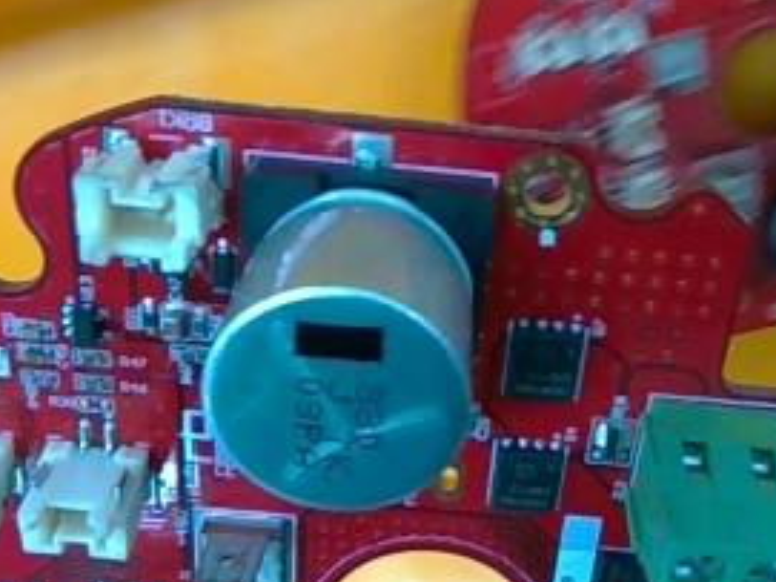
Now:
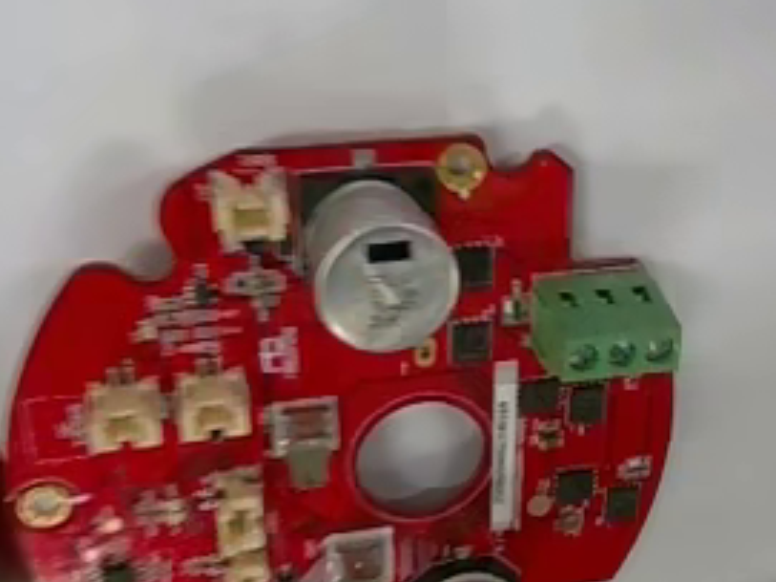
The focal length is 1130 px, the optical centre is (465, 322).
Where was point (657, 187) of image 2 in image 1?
out of view
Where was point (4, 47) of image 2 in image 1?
out of view
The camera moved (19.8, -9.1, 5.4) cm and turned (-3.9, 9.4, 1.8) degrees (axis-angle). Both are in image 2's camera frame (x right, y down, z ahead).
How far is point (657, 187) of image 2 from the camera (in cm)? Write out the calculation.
Same point in image 1: out of view, so can't triangulate
Depth by eye ≈ 14.9 cm
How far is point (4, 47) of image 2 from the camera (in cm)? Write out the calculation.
Same point in image 1: out of view, so can't triangulate
Depth by eye ≈ 13.2 cm
